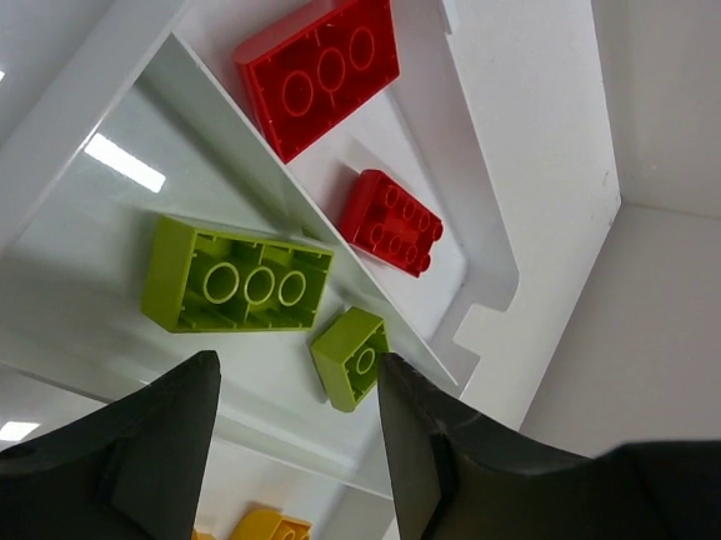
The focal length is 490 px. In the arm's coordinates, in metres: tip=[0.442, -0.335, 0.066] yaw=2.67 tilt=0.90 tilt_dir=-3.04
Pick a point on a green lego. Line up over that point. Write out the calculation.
Green lego: at (214, 280)
Going straight down, the gripper lands at: (255, 334)
Offset right in the picture ≈ -0.010 m
Offset up in the picture ≈ 0.021 m
Picture right, in the arm's axes = (cos(yaw), sin(yaw)) = (cos(2.67), sin(2.67)) = (-0.891, 0.454)
Picture up, in the arm's axes = (-sin(yaw), cos(yaw)) = (-0.454, -0.891)
Move = offset right × picture right + offset up × picture up = -0.010 × (-0.891, 0.454) + 0.021 × (-0.454, -0.891) = (-0.001, -0.023) m
New position = tip + move = (0.442, -0.335) + (-0.001, -0.023) = (0.441, -0.358) m
Distance to move = √((-0.001)² + (-0.023)²) = 0.023 m
Already lined up (within 0.02 m)? 0.023 ≥ 0.02, so no
